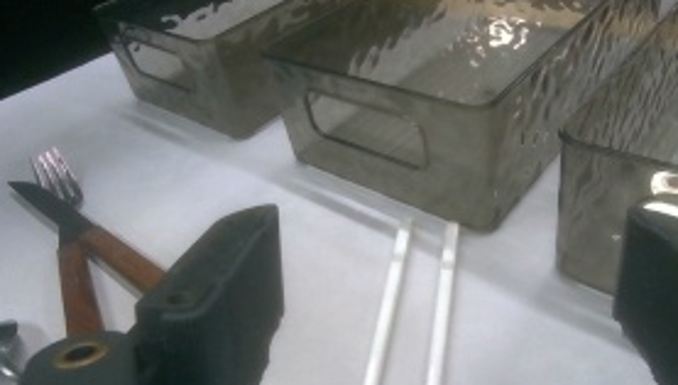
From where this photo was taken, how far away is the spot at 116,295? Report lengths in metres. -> About 0.291 m.
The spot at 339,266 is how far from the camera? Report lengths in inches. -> About 10.9 in.
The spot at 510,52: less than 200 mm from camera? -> Nope.
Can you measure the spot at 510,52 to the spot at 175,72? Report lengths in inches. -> About 10.2 in.
